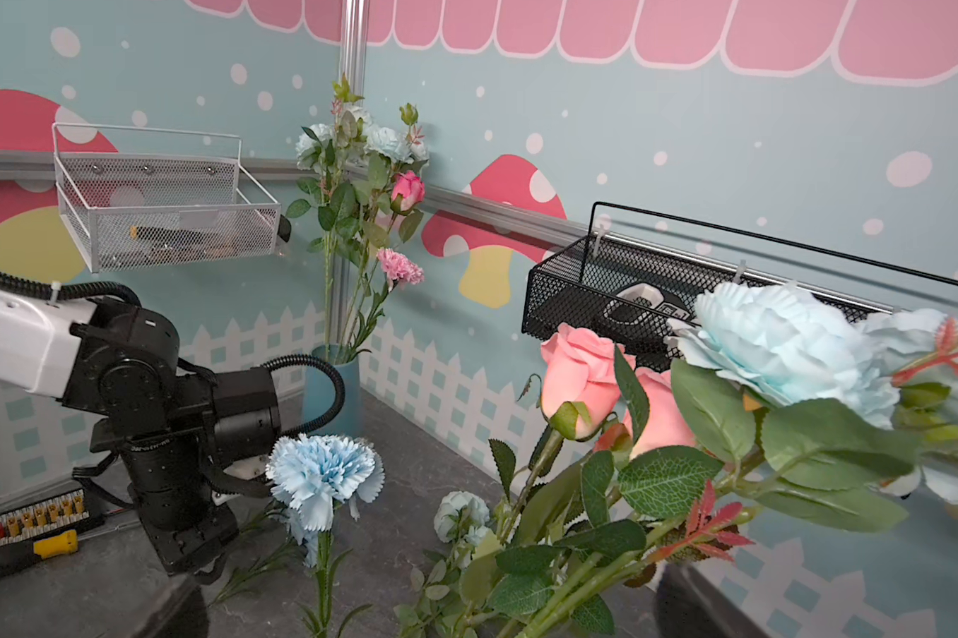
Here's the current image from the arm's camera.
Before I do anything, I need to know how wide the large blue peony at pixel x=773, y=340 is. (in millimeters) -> Approximately 38 millimetres.
